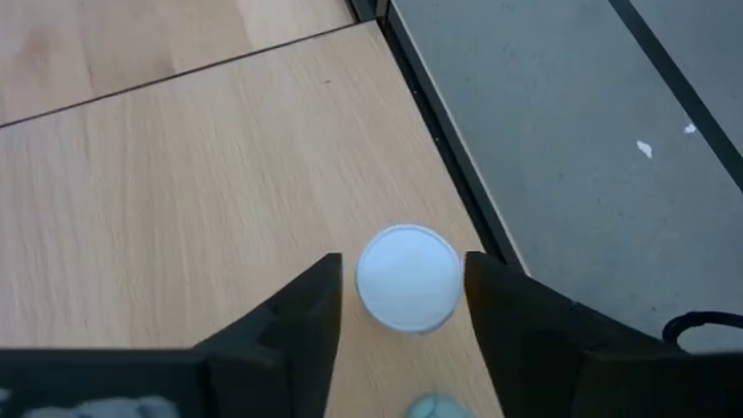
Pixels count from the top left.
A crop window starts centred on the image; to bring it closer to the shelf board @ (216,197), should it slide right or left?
left

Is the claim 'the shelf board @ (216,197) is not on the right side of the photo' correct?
yes

